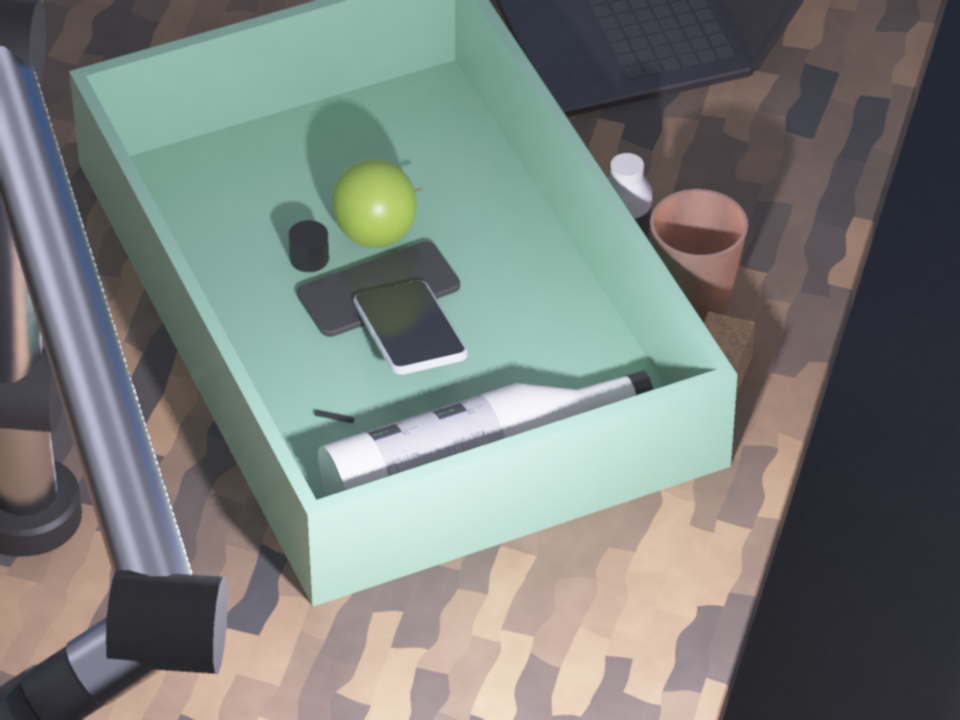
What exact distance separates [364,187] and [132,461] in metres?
0.772

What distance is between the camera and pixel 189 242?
353.4 cm

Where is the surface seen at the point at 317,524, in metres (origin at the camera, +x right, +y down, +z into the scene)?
(-0.137, 0.138, 3.161)

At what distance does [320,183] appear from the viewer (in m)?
3.588

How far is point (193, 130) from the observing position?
3626 mm

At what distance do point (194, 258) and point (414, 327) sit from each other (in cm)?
24.7

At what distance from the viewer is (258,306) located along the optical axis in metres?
3.476

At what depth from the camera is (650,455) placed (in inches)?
129.34

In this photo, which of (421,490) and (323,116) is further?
(323,116)

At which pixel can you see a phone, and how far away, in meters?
[372,275], 3.492 meters

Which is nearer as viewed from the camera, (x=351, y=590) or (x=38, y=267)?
(x=38, y=267)

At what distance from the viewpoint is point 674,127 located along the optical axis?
11.961 feet

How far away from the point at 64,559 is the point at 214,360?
0.716 ft

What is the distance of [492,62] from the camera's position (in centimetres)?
359.8

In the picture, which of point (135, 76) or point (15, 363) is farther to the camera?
point (135, 76)

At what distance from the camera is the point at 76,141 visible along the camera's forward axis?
3.633 meters

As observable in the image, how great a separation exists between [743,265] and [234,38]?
1.732 feet

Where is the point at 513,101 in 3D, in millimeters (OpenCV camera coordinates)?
(32, -246, 3574)
